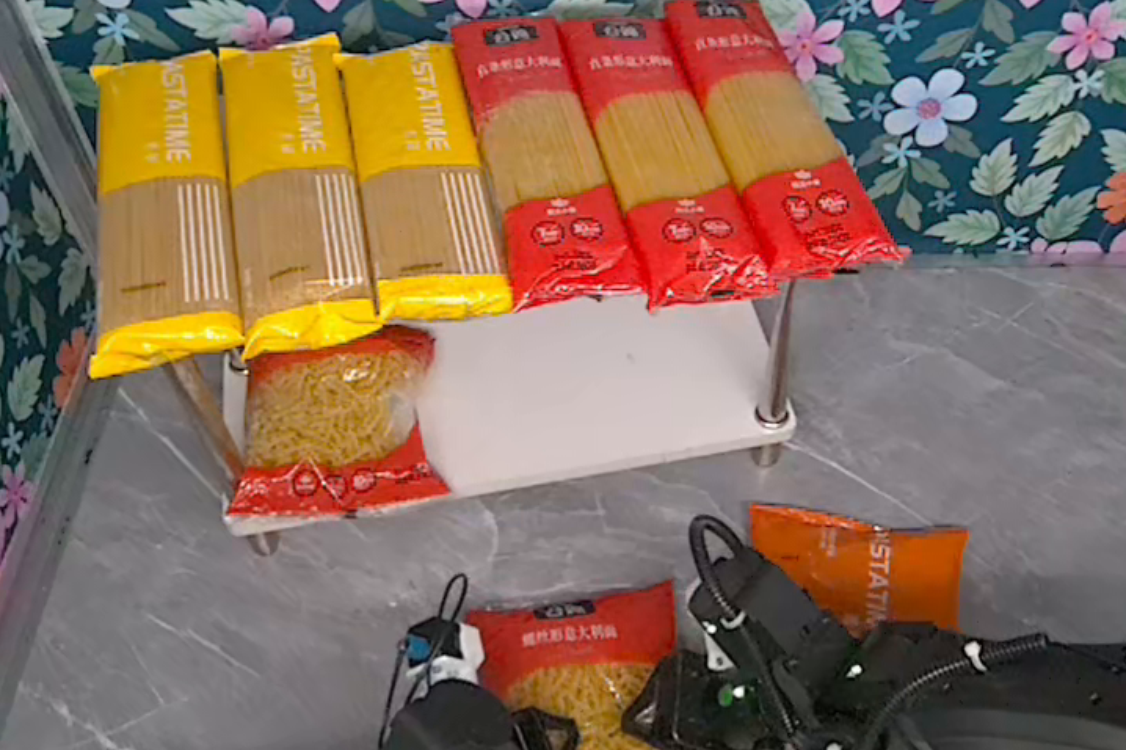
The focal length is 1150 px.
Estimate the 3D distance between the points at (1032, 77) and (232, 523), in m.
0.832
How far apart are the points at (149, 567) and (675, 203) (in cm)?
59.4
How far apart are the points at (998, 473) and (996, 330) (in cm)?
17.1
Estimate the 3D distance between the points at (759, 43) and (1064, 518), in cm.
51.6
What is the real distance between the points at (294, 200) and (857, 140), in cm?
61.7
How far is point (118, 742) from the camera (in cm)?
90.6
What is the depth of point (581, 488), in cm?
105.2
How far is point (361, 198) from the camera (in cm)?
77.0
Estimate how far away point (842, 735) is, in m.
0.664
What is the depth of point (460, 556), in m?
1.013
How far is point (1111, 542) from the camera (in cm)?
102.4
